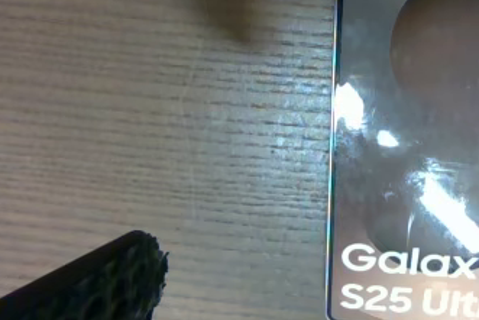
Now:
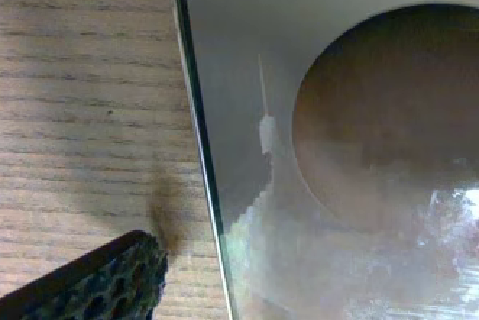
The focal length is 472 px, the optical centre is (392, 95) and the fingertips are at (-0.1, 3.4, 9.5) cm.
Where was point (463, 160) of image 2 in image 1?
out of view
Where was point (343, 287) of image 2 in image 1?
[407, 150]
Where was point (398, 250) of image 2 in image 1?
[442, 123]
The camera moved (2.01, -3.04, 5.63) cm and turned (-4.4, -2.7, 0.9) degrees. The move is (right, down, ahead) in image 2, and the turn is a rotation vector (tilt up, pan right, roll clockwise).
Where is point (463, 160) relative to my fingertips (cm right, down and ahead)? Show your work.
Match in image 1: out of view, so can't triangulate
Depth by eye ≈ 7.7 cm
Right of the camera = (x - centre x) * depth / focal length = (463 - 392) * 7.7 / 472 = 1.2 cm
Down from the camera = (y - centre y) * depth / focal length = (160 - 95) * 7.7 / 472 = 1.1 cm
From the fingertips = (right, down, depth) - fingertips = (1.2, 1.1, 7.7) - (-0.1, 3.4, 9.5) = (1.3, -2.3, -1.8) cm
Is that point where the fingertips would close? no
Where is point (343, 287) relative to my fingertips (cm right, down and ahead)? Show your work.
Match in image 1: (407, 150)
Lens distortion: small
Corrected for the turn = (407, 150) rotated by (4.4, 2.7, -0.9) degrees = (430, 113)
Shift in y = 113 - 287 = -174 px
Pixels from centre = 113 - 95 = 18 px
Depth = (focal length * move down - pixels from centre * move ahead) / shift = (472 * (-3.04) - 18 * 5.63) / (-174) = (-1434.88 - 101.34) / (-174) = -1536.22 / (-174) = 8.8 cm
Right of the camera = (x - centre x) * depth / focal length = (343 - 392) * 8.8 / 472 = -0.9 cm
Down from the camera = (y - centre y) * depth / focal length = (287 - 95) * 8.8 / 472 = 3.6 cm
From the fingertips = (right, down, depth) - fingertips = (-0.9, 3.6, 8.8) - (-0.1, 3.4, 9.5) = (-0.8, 0.2, -0.7) cm
Is that point where the fingertips would close? yes
